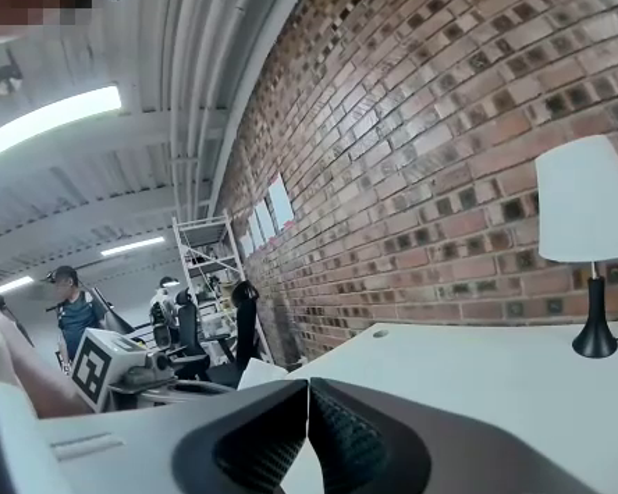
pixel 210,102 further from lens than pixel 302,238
Yes.
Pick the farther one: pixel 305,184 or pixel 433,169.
pixel 305,184
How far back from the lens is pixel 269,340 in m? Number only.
2.19
